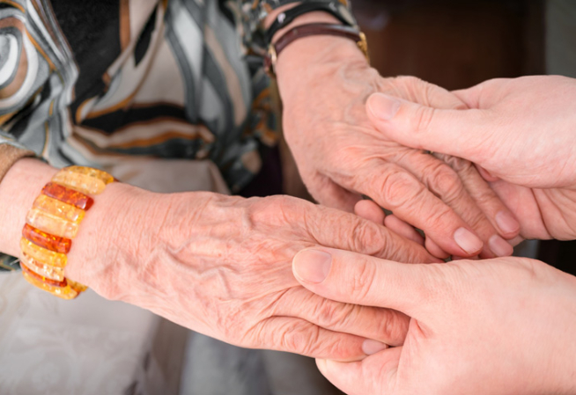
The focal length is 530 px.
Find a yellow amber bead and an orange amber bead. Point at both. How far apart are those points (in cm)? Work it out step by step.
Yellow amber bead: pixel (52, 288), depth ~ 26.3 cm
Orange amber bead: pixel (83, 179), depth ~ 26.0 cm
Offset across the image ~ 5.7 cm
Depth offset = 26.3 - 26.0 = 0.3 cm
Total distance = sqrt(offset across the image**2 + depth offset**2) = sqrt(5.7**2 + 0.3**2) = 5.7 cm
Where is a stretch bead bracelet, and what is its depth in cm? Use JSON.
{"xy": [57, 228], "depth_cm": 24.9}
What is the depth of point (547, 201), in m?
0.30
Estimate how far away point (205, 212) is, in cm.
26.5
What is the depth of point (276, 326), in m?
0.25
